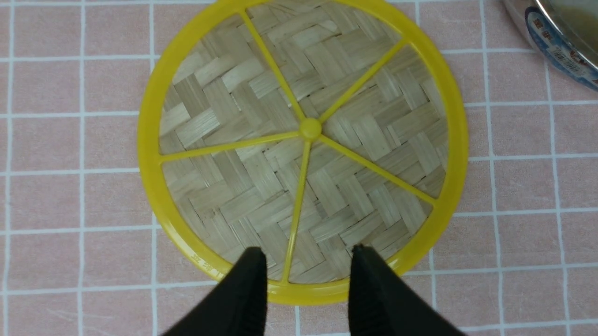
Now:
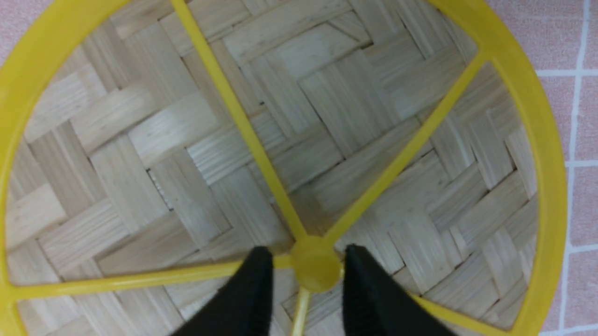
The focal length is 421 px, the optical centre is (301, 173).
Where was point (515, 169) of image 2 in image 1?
[428, 101]
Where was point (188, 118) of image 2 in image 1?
[249, 69]
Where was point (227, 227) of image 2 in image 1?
[267, 119]
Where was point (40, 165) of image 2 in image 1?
[179, 93]
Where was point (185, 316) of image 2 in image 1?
[245, 167]
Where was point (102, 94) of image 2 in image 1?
[209, 60]
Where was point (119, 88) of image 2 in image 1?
[218, 57]
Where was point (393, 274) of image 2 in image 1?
[355, 148]
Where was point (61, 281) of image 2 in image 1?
[185, 150]
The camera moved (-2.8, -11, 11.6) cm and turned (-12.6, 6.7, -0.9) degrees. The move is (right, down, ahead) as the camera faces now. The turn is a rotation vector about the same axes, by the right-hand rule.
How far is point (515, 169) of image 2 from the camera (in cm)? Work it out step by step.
Same point in image 1: (428, 101)
Lens distortion: small
With the camera's turn undone = (428, 101) rotated by (12.6, -6.7, 0.9) degrees = (384, 6)
Shift in y = 6 - 169 = -163 px
Pixels from centre = 6 - 173 = -167 px
Depth = (focal length * move down - pixels from centre * move ahead) / shift = (421 * (-11) - (-167) * 11.6) / (-163) = (-4631 - (-1937.2)) / (-163) = -2693.8 / (-163) = 16.5 cm
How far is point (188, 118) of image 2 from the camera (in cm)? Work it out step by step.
Same point in image 1: (249, 69)
Lens distortion: small
With the camera's turn undone = (249, 69) rotated by (12.6, -6.7, 0.9) degrees = (194, -42)
Shift in y = -42 - 118 = -160 px
Pixels from centre = -42 - 173 = -215 px
Depth = (focal length * move down - pixels from centre * move ahead) / shift = (421 * (-11) - (-215) * 11.6) / (-160) = (-4631 - (-2494)) / (-160) = -2137 / (-160) = 13.4 cm
